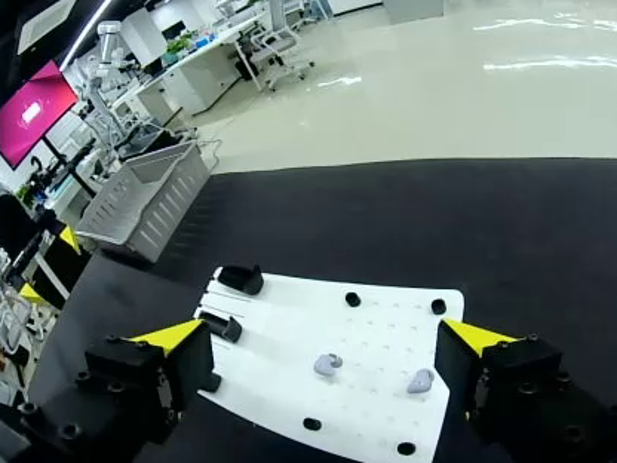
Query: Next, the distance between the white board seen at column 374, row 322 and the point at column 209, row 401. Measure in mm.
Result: 192 mm.
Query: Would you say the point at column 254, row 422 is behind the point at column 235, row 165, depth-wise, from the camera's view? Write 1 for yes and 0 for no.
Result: 0
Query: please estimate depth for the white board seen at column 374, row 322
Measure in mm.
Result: 267 mm.
